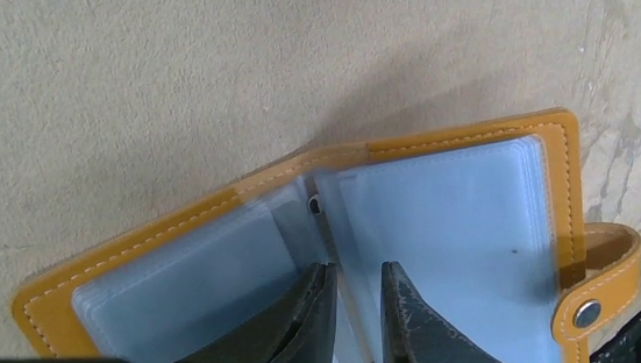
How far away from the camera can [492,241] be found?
13.5 cm

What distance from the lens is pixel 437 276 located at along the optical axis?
144 mm

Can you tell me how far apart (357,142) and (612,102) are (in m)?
0.144

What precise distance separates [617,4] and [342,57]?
0.468ft

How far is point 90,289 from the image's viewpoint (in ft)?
0.406

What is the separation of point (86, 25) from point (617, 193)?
0.800 ft

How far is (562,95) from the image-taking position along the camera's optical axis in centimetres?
20.2

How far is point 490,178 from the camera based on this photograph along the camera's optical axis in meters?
0.129

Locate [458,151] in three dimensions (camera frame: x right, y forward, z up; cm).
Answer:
(3.7, 13.0, 0.8)

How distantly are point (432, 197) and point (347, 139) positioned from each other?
1.40 inches

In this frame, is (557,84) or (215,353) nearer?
(215,353)

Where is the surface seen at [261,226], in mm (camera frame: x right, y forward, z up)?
(-16, 139, -12)

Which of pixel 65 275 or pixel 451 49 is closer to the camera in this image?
pixel 65 275

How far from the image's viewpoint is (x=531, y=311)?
0.457 ft

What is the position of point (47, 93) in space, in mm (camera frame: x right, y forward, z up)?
(-60, 118, 19)

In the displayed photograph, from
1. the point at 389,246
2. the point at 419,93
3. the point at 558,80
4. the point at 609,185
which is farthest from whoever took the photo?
the point at 609,185

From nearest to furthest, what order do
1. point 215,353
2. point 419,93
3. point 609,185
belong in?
1. point 215,353
2. point 419,93
3. point 609,185

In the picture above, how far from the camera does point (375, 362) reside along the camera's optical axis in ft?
0.563

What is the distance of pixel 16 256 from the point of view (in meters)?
0.123

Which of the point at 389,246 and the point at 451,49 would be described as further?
the point at 451,49

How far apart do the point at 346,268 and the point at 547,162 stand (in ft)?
0.223

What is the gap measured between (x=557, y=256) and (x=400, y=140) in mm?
57

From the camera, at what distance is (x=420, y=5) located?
159mm
